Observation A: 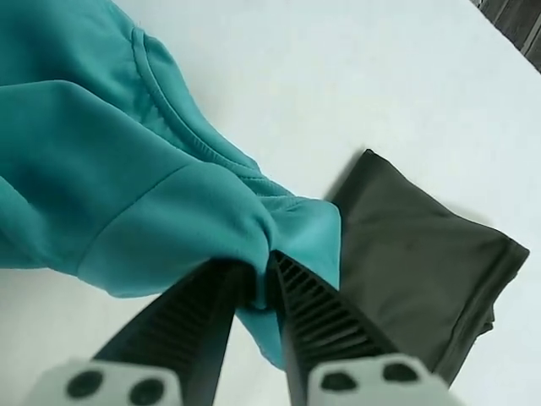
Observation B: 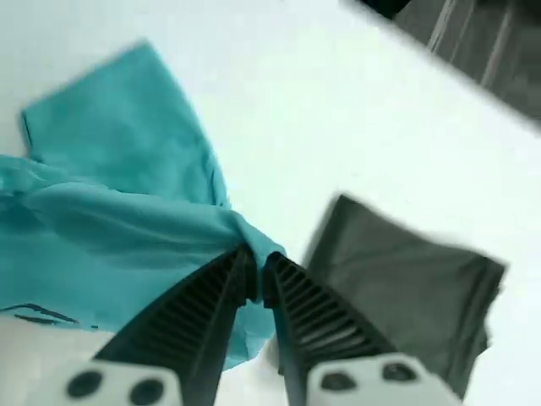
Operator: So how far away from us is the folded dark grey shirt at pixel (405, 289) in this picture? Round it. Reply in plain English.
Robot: About 33 cm from the camera.
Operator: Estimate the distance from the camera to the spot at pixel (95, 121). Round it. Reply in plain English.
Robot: I'd say 30 cm.
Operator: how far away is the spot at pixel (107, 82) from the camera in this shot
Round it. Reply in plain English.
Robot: 31 cm or so.
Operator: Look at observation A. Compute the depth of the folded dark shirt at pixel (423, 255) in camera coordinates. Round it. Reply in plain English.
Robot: Maybe 31 cm.
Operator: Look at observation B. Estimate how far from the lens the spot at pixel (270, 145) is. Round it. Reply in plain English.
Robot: It's roughly 34 cm from the lens.
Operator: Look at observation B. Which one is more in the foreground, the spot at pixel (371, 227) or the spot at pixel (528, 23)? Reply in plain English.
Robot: The spot at pixel (371, 227), I think.
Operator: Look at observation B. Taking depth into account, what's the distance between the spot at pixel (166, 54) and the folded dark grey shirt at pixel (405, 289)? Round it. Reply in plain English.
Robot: approx 29 cm
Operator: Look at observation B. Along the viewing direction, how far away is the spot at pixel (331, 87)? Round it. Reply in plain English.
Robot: The camera is 36 cm from the spot at pixel (331, 87).
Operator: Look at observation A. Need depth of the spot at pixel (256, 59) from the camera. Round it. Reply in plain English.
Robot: Around 29 cm.
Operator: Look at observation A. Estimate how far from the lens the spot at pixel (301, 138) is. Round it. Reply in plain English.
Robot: I'd estimate 30 cm.
